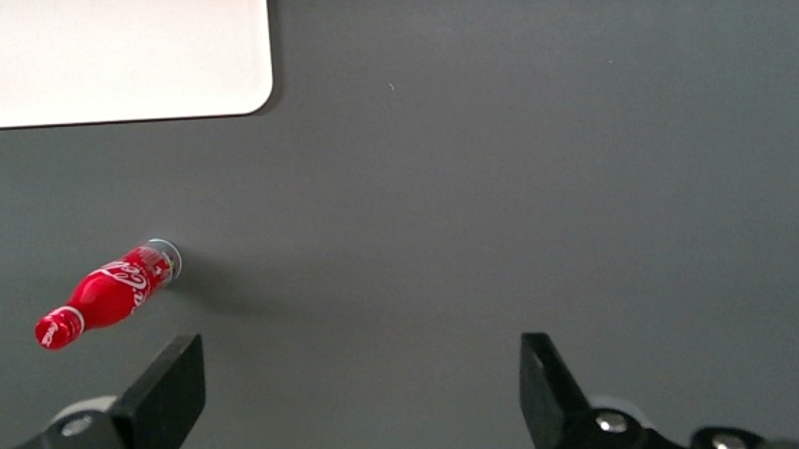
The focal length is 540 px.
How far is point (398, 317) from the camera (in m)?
0.599
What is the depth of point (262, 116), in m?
0.576
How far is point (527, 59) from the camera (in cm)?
56.8
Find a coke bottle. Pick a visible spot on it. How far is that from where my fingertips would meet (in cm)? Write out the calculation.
Where the fingertips would meet: at (356, 343), depth ~ 15.5 cm
Coke bottle: at (119, 286), depth ~ 48.1 cm
Ahead = object depth - fingertip depth = 48.1 - 15.5 = 32.6 cm
Right of the fingertips ~ -23.4 cm
Down from the fingertips ~ 6.2 cm
Straight-line distance = sqrt(ahead**2 + right**2 + down**2) = sqrt(32.6**2 + (-23.4)**2 + 6.2**2) = 40.6 cm
